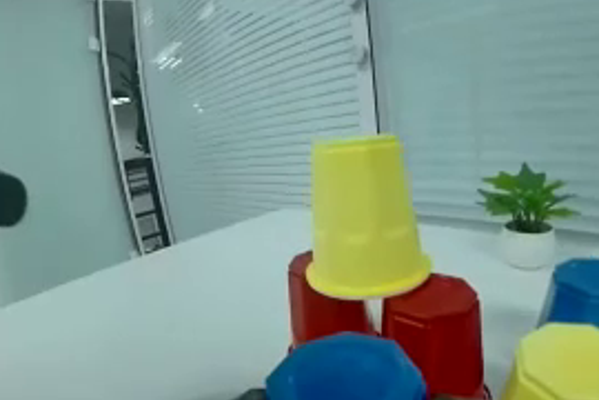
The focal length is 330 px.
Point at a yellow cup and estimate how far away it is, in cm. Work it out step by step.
Pixel: (364, 216)
Edges: (368, 136), (368, 296)
Span in pixels = 296 − 136 = 160 px
Actual span ≈ 7.8 cm
Distance = focal length × actual span / span in pixels = 330 × 7.8 / 160 = 16.1 cm
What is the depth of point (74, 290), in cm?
42.1
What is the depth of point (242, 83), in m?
0.76
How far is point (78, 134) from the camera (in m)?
1.73
